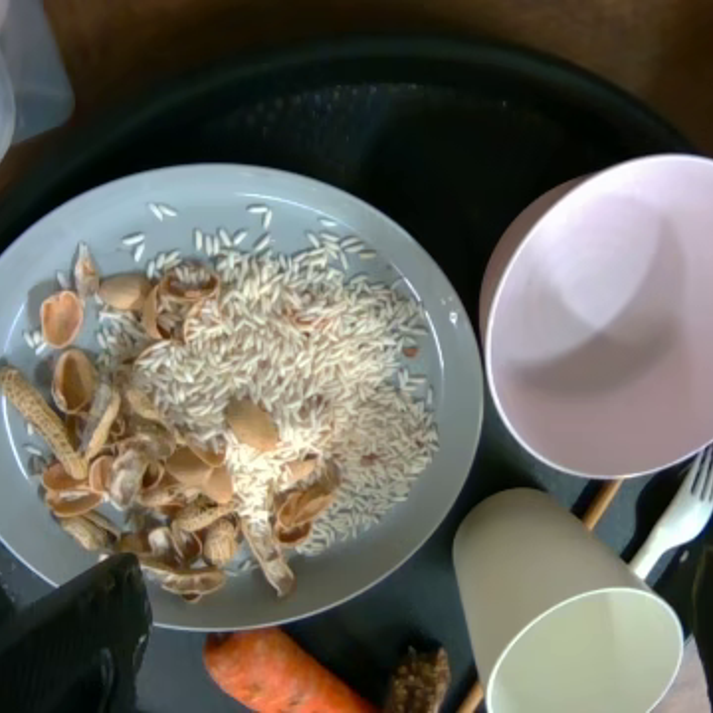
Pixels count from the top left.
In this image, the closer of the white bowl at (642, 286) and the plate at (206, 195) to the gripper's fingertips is the plate.
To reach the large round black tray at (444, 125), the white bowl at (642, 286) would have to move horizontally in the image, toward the left.
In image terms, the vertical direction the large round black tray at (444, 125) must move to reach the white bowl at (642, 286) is down.
